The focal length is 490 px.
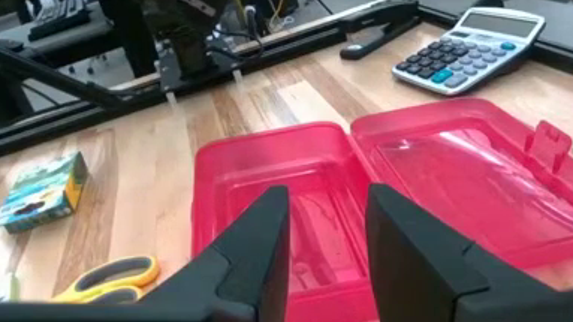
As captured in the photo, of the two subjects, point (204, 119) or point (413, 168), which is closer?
point (413, 168)

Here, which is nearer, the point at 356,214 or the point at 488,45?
the point at 356,214

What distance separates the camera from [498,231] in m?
0.331

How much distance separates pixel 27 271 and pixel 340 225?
26.1 centimetres

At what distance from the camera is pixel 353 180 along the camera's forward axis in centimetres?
41.5

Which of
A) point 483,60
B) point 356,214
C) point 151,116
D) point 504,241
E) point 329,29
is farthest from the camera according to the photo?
point 329,29

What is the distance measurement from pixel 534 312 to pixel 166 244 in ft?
1.208

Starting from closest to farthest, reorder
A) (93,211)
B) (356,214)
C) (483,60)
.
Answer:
(356,214), (93,211), (483,60)

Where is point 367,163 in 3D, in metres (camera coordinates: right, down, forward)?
(0.068, 0.002, 0.416)

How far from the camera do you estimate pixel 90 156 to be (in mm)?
583

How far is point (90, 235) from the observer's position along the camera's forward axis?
431 millimetres

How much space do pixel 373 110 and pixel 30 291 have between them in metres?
0.361

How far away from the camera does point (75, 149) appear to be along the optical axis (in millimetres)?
620

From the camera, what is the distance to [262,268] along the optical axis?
0.069 metres

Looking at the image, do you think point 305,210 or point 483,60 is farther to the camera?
point 483,60

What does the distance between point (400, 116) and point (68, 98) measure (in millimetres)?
548

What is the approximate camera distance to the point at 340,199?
0.397 meters

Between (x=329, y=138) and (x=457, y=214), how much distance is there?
142mm

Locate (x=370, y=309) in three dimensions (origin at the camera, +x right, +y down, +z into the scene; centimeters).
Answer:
(4.9, 8.6, 29.4)

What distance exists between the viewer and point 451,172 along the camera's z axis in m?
0.396

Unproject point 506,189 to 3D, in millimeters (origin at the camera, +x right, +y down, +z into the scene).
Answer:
(162, 20, 365)

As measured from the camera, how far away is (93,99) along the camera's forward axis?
68.1cm

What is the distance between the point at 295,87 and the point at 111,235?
301 millimetres
